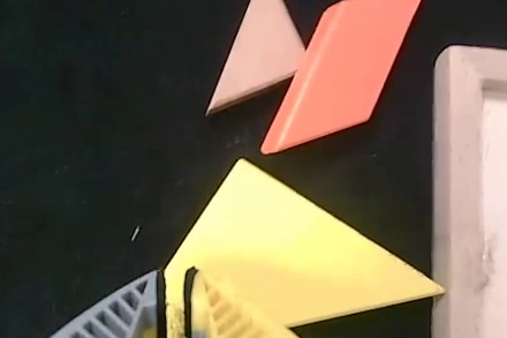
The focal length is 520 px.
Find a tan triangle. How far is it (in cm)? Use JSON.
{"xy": [255, 42], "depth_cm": 15.6}
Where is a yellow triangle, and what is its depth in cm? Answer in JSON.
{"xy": [296, 250], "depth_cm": 13.3}
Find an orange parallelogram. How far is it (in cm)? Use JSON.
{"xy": [342, 66], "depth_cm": 15.0}
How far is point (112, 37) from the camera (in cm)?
16.2
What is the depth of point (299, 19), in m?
0.165
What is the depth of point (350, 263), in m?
0.134
